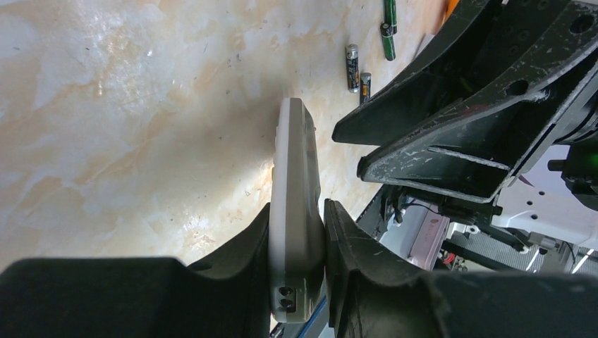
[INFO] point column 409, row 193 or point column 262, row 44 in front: point column 262, row 44
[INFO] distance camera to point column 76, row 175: 12 centimetres
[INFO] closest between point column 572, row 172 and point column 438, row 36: point column 438, row 36
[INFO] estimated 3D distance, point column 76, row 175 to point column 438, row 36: 20 centimetres
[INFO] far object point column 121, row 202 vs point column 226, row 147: point column 226, row 147
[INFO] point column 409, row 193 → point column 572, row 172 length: 30 centimetres
